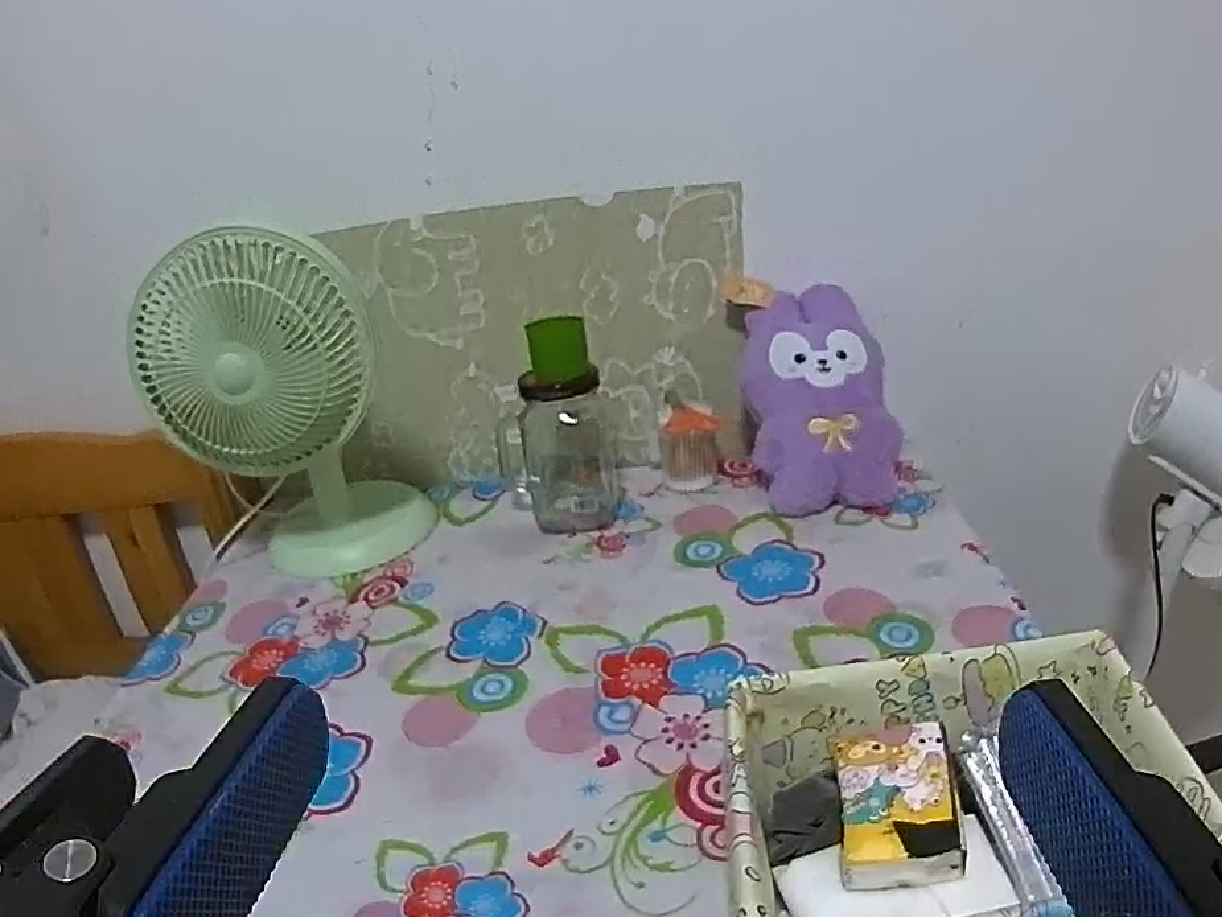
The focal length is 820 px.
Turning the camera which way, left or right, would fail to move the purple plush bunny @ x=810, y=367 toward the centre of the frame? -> left
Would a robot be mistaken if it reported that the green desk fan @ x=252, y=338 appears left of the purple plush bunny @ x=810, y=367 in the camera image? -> no
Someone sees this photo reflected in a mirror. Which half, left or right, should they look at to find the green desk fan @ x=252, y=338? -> right
